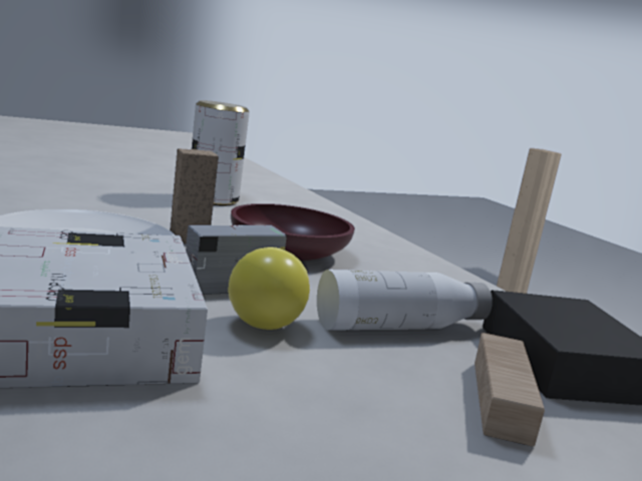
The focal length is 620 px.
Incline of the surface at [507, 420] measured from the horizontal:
90 deg
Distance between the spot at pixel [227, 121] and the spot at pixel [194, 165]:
17 centimeters
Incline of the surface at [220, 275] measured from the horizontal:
90 deg
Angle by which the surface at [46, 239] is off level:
0 deg
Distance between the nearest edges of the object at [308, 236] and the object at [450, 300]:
10 centimeters
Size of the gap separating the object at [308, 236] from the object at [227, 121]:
11 centimeters
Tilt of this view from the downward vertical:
75 deg
